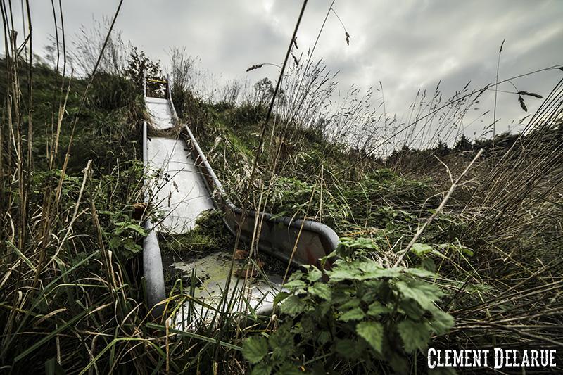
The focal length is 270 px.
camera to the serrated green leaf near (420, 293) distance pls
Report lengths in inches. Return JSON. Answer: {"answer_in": 20.0}
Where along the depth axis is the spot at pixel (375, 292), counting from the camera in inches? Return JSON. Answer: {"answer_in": 21.6}
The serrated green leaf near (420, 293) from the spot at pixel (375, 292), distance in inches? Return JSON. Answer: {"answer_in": 3.3}
